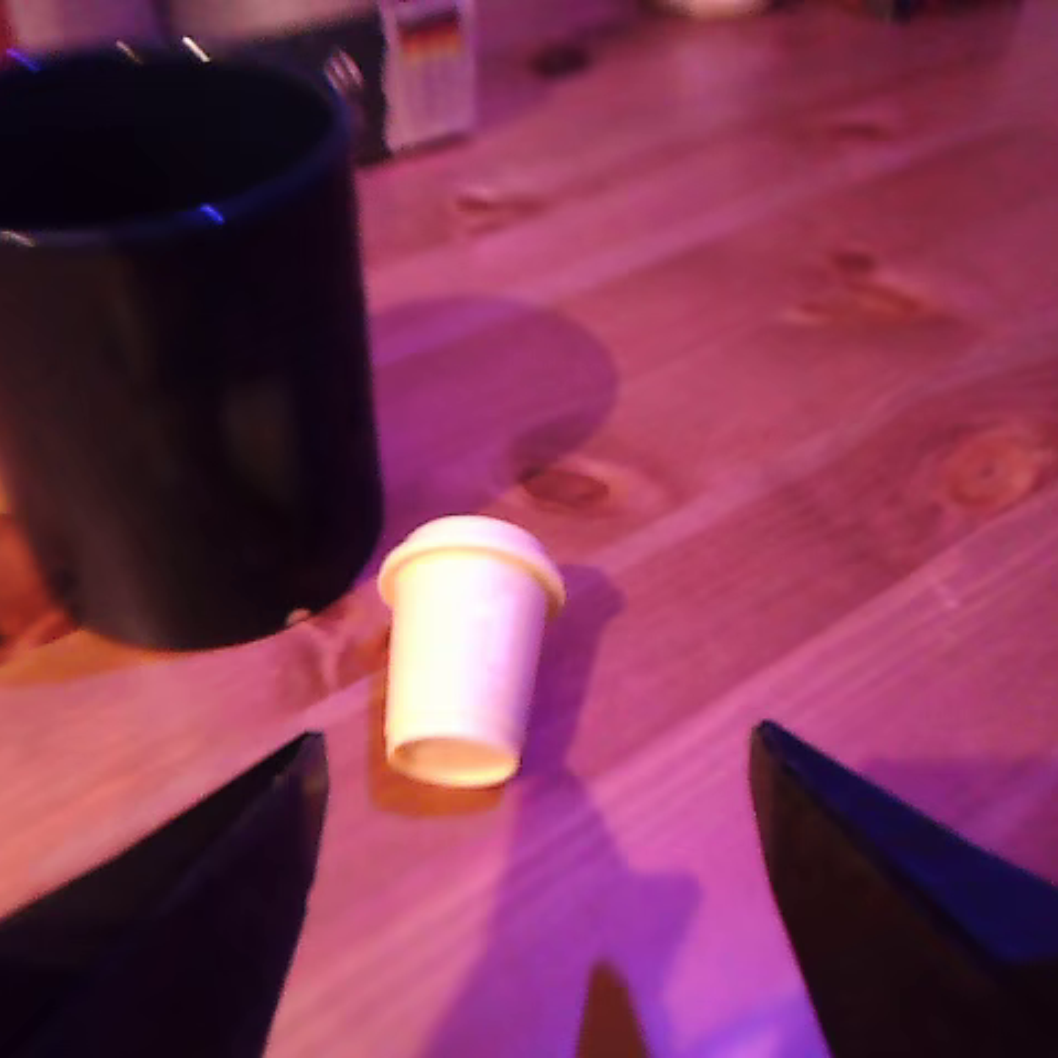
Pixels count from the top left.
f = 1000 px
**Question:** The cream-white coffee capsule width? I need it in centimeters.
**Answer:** 2.8

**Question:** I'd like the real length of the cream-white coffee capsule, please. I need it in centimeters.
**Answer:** 5.5

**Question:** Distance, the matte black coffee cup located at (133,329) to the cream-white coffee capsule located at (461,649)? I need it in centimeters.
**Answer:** 7.6

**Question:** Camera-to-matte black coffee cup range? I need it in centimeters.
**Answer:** 15.7

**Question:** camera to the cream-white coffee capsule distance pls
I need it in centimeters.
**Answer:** 17.7

